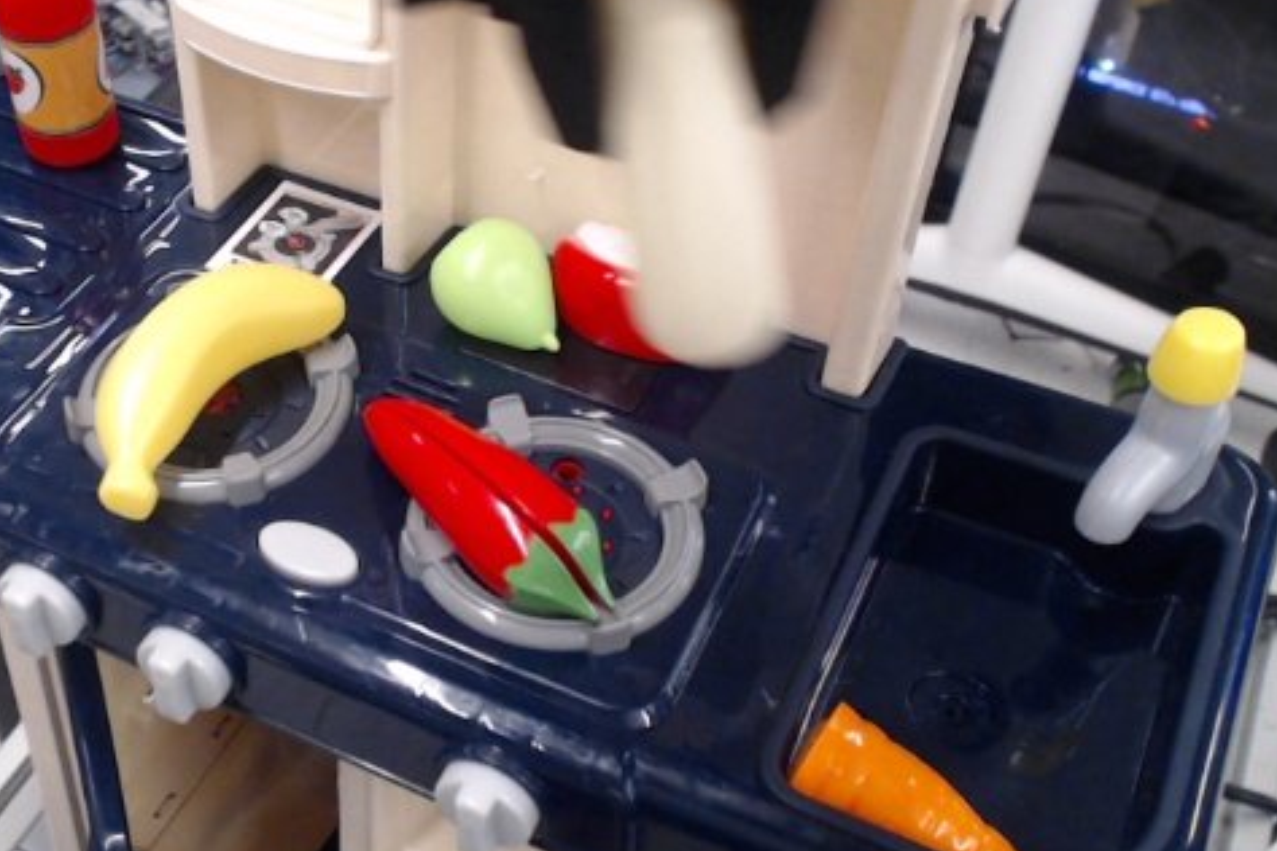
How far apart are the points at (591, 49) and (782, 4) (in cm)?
3.6
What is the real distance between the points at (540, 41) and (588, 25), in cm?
0.9
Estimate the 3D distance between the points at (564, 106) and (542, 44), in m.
0.018
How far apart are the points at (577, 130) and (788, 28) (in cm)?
4.5
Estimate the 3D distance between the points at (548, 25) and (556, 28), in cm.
0.2
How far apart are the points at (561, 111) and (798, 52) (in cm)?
4.7
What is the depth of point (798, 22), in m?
0.307
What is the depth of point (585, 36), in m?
0.304
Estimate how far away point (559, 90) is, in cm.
31.6
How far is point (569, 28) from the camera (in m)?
0.302
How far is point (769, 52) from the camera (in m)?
0.314
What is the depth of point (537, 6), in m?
0.297
